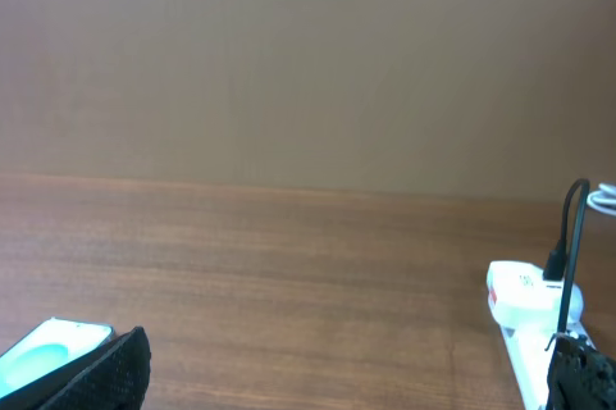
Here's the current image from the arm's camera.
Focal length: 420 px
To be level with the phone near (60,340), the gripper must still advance 7.3 in.
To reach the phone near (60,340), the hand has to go left.
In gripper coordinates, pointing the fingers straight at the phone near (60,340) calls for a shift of 9.3 in left and 6.7 in down.
